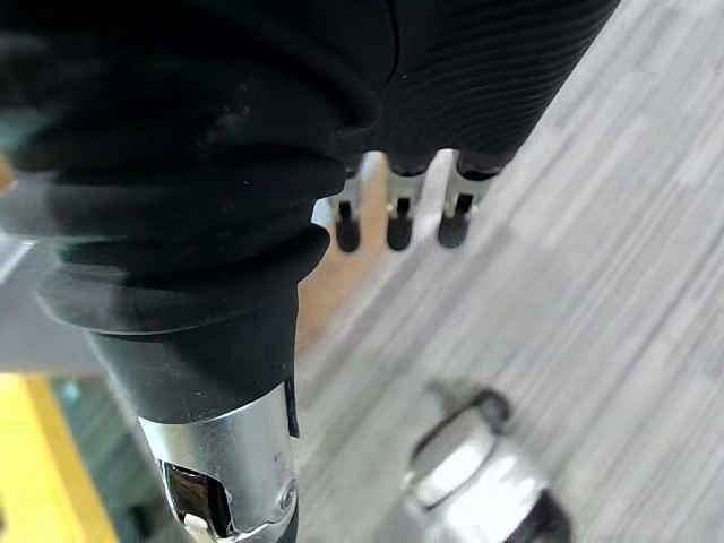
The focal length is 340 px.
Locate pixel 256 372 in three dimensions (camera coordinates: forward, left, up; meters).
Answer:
(0.068, 0.019, -0.017)

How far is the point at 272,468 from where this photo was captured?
2.98 inches

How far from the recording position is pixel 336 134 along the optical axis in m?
0.068

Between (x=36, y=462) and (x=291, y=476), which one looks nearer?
(x=291, y=476)

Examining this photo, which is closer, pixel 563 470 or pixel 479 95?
pixel 479 95

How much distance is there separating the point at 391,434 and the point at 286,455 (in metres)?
0.541

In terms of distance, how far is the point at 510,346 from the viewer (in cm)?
55.0

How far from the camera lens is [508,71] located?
69 mm

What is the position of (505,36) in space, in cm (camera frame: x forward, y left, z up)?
(6.1, -2.8, 4.5)

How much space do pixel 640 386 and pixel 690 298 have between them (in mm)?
151

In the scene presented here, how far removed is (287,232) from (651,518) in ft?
2.099

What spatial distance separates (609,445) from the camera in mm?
477

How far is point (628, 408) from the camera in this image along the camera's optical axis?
48.0 cm

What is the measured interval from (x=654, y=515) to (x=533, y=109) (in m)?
0.612

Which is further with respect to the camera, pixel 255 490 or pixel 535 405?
pixel 535 405

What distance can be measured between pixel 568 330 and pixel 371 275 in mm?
340

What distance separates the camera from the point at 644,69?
0.614m

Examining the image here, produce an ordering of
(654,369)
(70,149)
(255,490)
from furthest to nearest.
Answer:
(654,369)
(255,490)
(70,149)

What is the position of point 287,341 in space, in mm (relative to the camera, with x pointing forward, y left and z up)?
(75, 14, -12)

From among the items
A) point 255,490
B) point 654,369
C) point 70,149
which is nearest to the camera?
point 70,149

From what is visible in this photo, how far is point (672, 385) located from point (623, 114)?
464 mm

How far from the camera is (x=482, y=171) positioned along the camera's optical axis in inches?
4.88

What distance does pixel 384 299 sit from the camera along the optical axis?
2.116 feet
